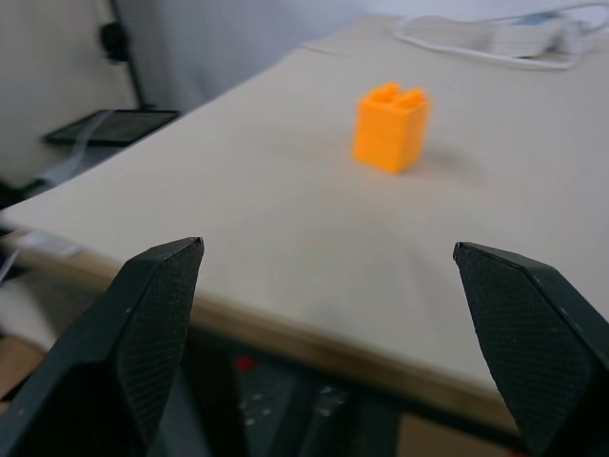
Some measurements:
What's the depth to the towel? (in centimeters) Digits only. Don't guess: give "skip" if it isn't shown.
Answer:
skip
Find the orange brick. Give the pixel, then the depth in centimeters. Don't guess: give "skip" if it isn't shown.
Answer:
<390, 126>, 22.2 cm
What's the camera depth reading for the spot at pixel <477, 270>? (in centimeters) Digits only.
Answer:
9.3
